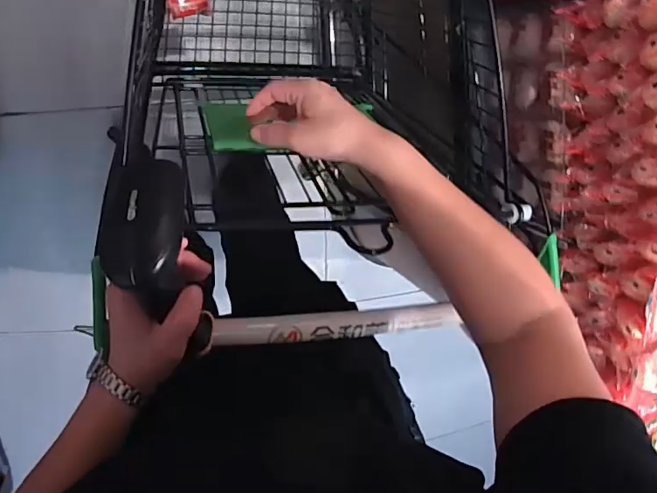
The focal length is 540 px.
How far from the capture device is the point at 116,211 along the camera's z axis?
0.374 metres

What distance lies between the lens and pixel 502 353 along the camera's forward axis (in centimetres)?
43.4

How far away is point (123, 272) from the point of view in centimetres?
35.8

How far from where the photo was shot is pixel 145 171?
1.253ft

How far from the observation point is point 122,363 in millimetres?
410

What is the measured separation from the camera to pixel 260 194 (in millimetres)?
1096

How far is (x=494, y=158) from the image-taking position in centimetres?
71.8
